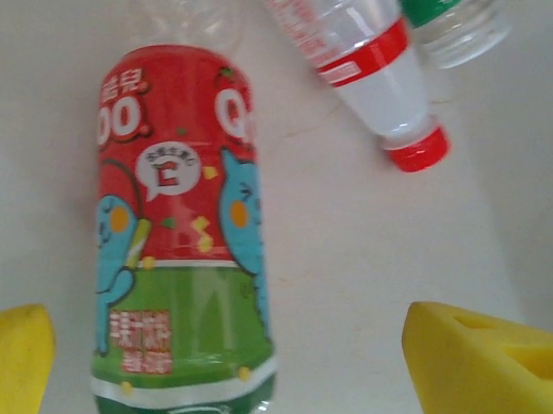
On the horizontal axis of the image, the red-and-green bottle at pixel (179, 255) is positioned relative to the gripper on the left.
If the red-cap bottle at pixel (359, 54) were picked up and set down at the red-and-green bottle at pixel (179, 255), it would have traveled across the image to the left.
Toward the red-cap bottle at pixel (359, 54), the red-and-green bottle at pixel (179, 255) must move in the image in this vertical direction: up.
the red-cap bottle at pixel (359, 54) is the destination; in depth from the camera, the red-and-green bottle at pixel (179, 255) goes farther
